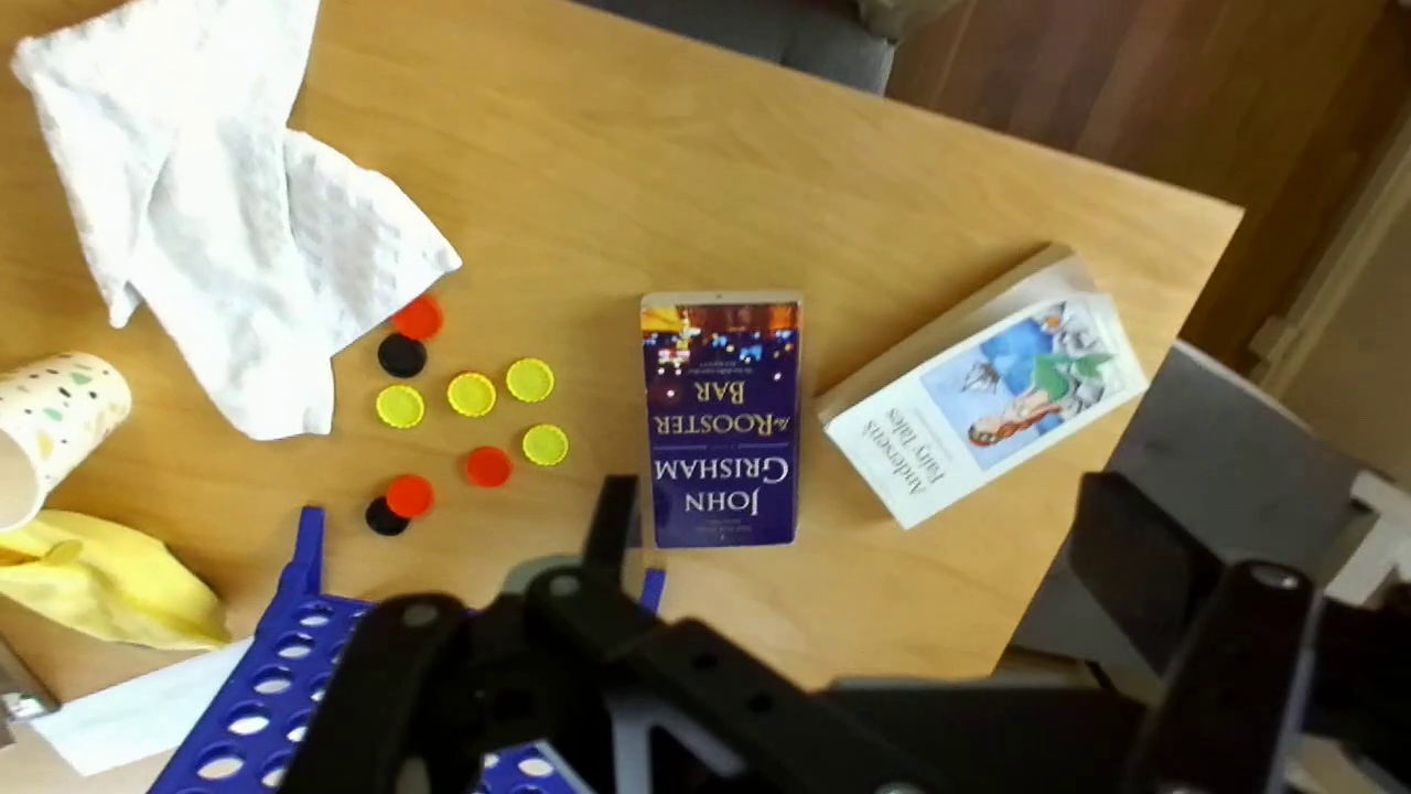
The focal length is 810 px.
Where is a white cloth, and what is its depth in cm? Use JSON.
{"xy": [271, 246], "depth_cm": 51.1}
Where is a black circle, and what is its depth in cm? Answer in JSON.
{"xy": [399, 351], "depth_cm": 55.7}
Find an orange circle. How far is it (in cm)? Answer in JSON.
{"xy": [409, 492], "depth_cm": 60.4}
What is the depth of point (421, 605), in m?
0.108
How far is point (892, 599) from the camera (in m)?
0.661
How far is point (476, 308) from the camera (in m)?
0.550
